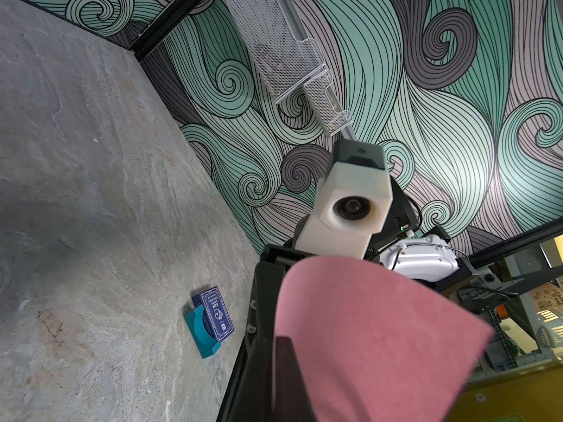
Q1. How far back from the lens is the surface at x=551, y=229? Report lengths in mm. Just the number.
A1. 711

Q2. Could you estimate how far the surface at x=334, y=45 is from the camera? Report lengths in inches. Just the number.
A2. 25.7

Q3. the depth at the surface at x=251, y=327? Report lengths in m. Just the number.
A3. 0.141

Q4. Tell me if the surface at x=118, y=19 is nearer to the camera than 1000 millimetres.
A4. Yep.

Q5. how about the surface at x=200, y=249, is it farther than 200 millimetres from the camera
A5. Yep.

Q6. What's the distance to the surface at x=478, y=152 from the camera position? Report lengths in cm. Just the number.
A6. 69.1

